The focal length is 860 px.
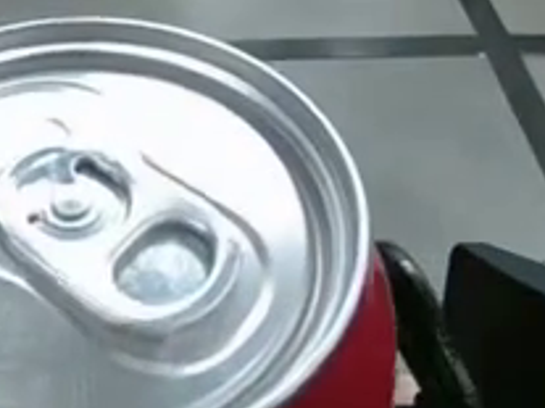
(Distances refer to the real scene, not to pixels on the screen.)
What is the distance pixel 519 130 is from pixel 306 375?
1805 mm

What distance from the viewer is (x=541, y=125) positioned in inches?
72.18

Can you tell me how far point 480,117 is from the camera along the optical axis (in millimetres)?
1825

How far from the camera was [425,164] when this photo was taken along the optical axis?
5.644 ft

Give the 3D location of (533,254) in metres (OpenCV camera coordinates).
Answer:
(0.426, 0.079, 1.604)

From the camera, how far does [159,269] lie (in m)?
0.081

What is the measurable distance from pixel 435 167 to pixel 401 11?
0.493 metres

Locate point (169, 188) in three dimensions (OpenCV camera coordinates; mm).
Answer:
(-11, -2, 86)

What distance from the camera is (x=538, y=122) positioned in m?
1.839

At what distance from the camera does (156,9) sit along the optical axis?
195.5 cm

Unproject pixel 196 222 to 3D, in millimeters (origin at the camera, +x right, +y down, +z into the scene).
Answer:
(-8, 2, 84)

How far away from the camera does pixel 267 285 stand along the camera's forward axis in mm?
82

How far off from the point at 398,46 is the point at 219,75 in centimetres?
191.0

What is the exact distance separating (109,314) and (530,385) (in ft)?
0.161

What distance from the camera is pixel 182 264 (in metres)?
0.082

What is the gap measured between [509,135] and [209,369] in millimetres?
1787

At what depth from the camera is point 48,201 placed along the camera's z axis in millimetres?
83

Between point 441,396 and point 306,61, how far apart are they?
5.183ft
